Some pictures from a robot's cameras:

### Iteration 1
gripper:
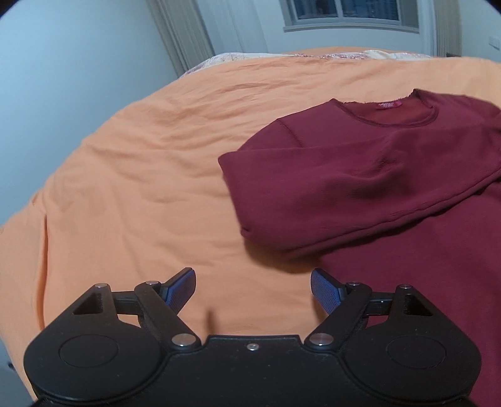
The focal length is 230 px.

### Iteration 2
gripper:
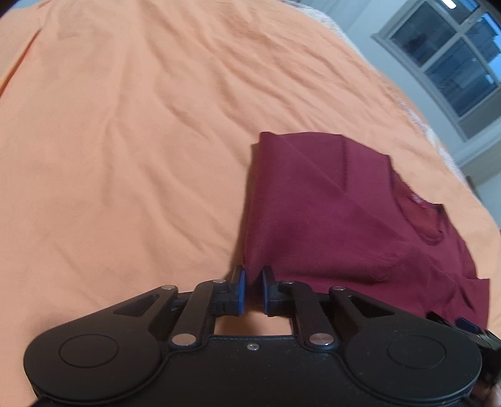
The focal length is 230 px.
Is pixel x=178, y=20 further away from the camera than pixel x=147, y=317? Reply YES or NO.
YES
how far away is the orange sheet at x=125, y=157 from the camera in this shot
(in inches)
6.3
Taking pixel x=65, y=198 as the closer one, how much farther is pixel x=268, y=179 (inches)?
2.6
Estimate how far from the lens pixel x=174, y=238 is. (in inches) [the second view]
6.1
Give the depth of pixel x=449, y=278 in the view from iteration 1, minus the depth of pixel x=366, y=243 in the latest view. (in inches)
-3.0
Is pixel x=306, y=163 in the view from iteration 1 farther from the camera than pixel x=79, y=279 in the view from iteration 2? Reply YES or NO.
YES
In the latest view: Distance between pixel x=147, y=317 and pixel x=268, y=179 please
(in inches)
5.8
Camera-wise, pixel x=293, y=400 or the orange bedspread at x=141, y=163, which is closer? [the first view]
pixel x=293, y=400
